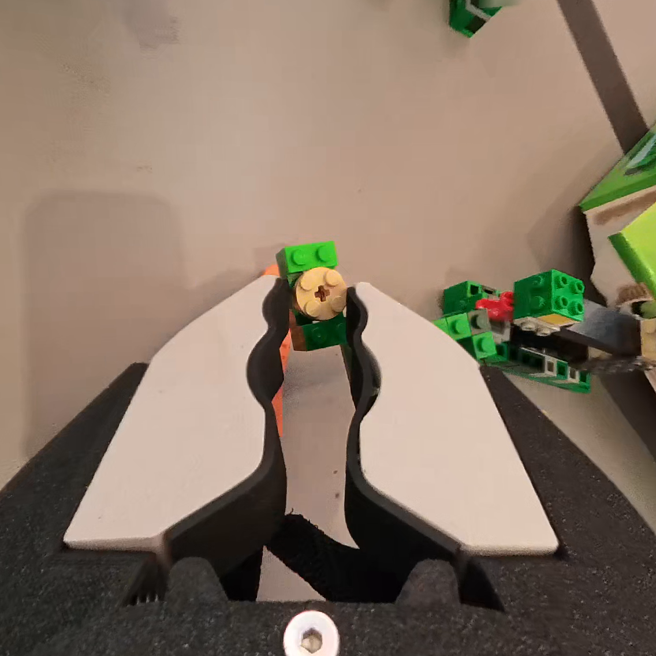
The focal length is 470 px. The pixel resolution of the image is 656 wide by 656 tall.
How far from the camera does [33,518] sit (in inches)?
2.54

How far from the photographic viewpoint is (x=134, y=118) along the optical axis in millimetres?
166

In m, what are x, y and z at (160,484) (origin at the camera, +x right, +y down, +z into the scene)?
(-0.025, 0.024, 0.070)

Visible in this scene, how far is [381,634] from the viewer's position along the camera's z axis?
51 millimetres

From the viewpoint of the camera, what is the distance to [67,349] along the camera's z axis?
0.143 meters

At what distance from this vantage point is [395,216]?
0.216m

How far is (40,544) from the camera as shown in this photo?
6.1 centimetres

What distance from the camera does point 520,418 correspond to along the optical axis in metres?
0.083

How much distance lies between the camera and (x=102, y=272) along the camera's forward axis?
0.151m

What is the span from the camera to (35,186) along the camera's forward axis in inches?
5.78

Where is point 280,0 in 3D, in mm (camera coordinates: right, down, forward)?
(-22, -148, 208)
